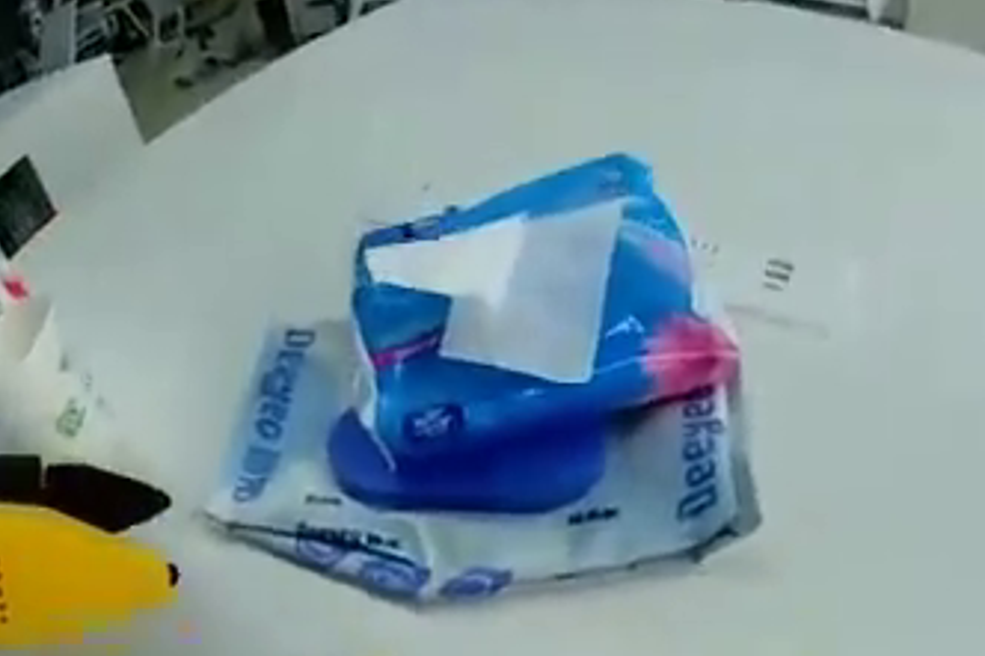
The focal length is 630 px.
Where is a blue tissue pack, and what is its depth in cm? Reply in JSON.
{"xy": [532, 310], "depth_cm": 21.1}
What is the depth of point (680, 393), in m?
0.220
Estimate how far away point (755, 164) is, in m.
0.338
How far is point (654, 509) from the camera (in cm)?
20.6
